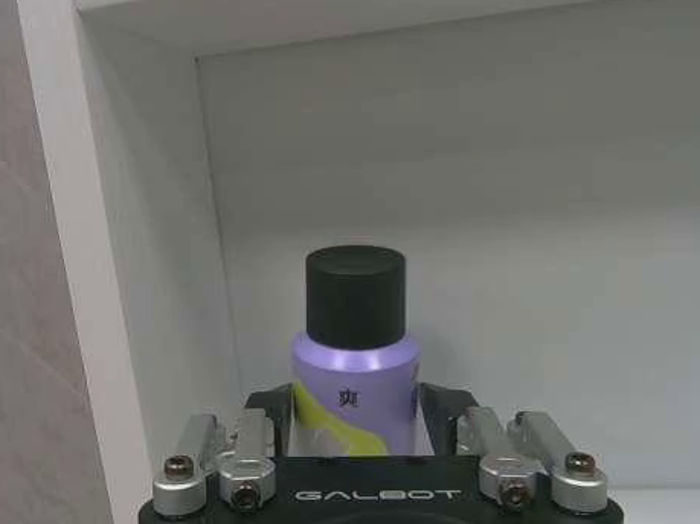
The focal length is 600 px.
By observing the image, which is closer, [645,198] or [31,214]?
[645,198]

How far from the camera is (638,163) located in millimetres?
237

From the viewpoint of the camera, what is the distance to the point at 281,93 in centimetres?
24.9

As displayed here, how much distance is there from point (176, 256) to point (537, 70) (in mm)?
156

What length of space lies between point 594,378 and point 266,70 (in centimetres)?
18.7

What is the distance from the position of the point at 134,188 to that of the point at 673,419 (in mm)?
232

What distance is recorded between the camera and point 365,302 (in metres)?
0.191

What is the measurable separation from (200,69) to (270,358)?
128mm

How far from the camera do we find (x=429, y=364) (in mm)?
260

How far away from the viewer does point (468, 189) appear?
247 mm

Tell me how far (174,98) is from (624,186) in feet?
0.587

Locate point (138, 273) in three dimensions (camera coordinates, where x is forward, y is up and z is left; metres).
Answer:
(0.192, -0.004, 0.069)

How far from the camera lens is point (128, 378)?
18.4 centimetres

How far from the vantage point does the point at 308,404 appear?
202 millimetres

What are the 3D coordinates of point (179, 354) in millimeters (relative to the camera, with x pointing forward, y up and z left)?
(216, -34, 62)

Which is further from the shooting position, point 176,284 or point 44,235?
point 44,235

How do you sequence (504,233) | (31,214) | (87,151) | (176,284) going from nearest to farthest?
(87,151) < (176,284) < (504,233) < (31,214)

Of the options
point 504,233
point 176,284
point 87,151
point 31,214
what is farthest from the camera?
point 31,214

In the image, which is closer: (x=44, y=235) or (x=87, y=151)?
(x=87, y=151)

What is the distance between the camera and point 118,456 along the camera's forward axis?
0.184 meters

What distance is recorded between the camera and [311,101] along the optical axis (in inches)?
9.79

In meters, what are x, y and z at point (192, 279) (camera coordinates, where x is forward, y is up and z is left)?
(0.234, -0.007, 0.062)

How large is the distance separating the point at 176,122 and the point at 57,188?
7.0cm
